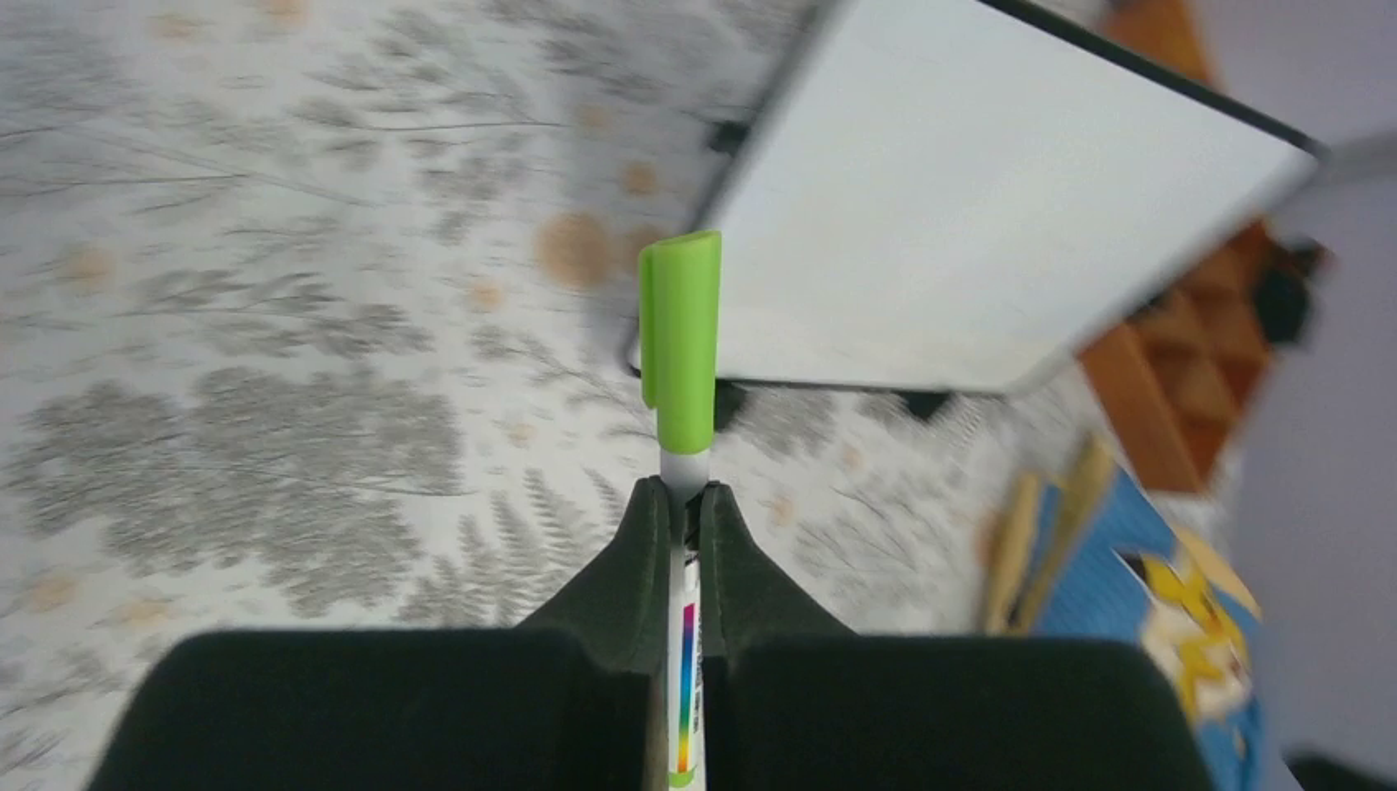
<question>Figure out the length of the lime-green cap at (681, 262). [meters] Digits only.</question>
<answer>0.040</answer>
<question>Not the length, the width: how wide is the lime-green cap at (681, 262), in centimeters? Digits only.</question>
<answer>1.3</answer>
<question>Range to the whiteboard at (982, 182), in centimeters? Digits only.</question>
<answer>28.9</answer>
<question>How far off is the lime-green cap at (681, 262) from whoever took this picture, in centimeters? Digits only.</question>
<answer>11.9</answer>
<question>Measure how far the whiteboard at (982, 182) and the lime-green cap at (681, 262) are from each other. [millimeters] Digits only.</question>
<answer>219</answer>
